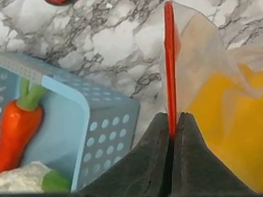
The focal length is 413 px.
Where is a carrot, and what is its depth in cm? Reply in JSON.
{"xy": [18, 130], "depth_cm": 47.0}
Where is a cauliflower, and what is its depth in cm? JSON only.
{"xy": [23, 177], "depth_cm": 42.5}
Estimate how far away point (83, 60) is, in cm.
46.2
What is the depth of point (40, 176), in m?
0.424
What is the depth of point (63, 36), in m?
0.477
